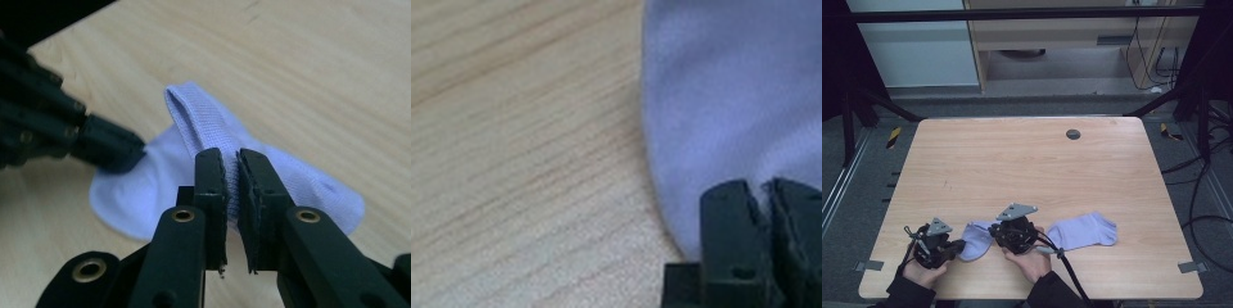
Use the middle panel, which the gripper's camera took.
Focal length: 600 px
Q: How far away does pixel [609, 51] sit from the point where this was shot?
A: 135 millimetres
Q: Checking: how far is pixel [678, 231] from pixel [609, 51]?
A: 47 millimetres
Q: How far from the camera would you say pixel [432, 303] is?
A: 113 millimetres
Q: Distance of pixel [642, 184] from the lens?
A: 118 millimetres
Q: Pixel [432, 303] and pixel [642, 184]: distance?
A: 44 millimetres
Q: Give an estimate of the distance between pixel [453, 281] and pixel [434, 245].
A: 8 millimetres
